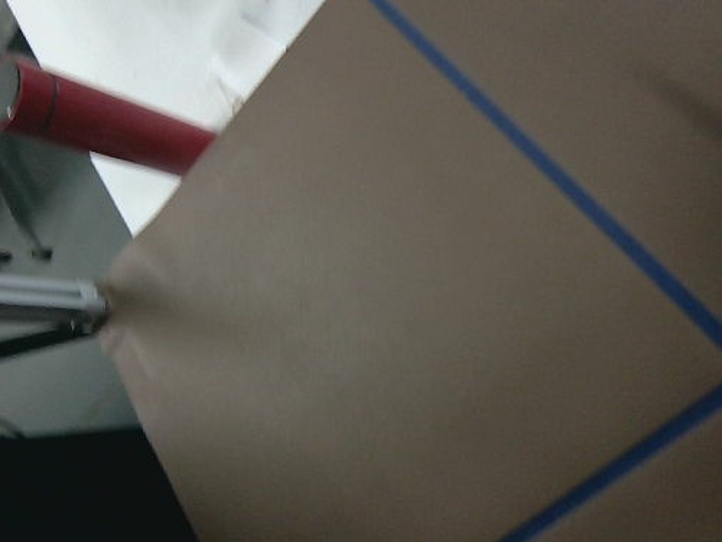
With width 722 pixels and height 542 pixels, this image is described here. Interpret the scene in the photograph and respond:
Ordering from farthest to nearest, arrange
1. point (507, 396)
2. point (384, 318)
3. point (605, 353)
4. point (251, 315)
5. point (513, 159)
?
point (251, 315) > point (384, 318) > point (513, 159) > point (507, 396) > point (605, 353)

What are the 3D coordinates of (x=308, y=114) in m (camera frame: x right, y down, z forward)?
(-0.042, -0.124, 0.534)

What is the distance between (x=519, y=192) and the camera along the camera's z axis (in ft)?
1.396

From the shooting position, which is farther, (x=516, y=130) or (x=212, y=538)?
(x=212, y=538)

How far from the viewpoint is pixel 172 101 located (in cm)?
70.4

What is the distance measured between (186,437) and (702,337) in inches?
15.64

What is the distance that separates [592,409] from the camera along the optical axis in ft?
1.225

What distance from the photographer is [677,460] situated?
34.9cm

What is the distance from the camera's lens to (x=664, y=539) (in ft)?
1.141

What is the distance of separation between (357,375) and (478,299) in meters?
0.104

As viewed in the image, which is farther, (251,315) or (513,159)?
(251,315)

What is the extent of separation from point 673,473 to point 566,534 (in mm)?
69

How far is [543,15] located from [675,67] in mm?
92

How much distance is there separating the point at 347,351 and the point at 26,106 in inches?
11.78

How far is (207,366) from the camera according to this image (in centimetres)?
55.7

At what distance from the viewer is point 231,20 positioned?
67.6 centimetres

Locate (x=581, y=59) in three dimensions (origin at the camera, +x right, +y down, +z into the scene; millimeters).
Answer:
(134, -129, 409)

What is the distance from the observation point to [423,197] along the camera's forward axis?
46.5 centimetres

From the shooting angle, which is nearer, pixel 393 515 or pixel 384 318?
pixel 393 515

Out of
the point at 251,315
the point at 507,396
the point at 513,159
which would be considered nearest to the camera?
the point at 507,396

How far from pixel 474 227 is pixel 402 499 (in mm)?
181

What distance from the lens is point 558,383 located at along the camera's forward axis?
38.5 cm

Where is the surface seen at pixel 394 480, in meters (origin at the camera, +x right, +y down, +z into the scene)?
(0.022, 0.135, 0.434)
